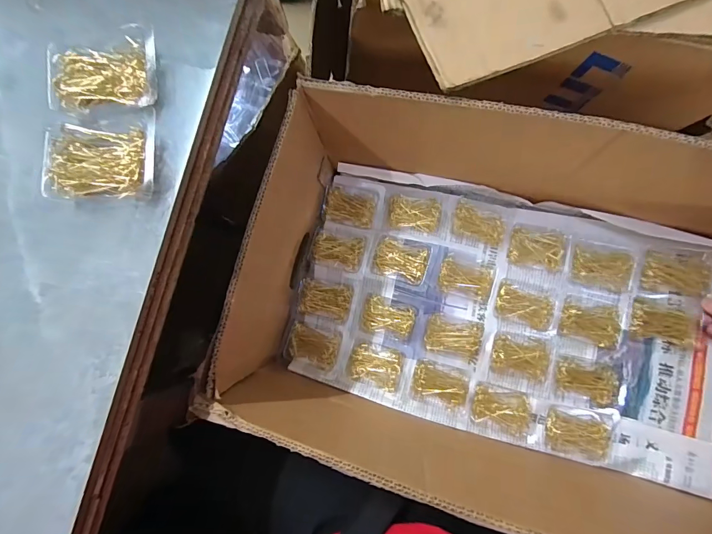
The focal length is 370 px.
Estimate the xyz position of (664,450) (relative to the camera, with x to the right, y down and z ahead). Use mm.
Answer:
(387, 230, 459)

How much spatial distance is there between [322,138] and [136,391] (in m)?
0.334

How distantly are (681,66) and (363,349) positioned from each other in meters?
0.488

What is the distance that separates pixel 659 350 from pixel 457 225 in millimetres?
305

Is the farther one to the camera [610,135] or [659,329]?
[659,329]

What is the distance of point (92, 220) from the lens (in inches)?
11.18

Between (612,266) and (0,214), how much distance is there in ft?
2.165

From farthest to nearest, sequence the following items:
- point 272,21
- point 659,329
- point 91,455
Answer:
point 659,329
point 272,21
point 91,455

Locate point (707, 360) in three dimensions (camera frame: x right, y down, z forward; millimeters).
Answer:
(446, 119, 465)

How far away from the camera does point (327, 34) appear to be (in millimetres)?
575

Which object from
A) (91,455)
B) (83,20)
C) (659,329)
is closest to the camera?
(91,455)

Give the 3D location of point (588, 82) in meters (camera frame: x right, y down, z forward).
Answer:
(0.273, -0.217, 0.429)

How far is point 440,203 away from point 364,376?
26.5 cm

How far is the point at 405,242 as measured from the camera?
0.527 metres

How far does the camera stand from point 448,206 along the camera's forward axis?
521 mm

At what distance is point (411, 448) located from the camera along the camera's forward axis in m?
0.388

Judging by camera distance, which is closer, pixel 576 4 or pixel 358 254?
pixel 576 4

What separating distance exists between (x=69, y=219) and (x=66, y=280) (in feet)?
0.156

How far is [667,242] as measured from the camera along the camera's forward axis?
478 mm

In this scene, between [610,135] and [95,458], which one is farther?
[610,135]

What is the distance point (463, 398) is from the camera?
0.487 meters

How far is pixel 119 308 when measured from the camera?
27.5 centimetres

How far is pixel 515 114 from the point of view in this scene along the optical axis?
1.043 feet
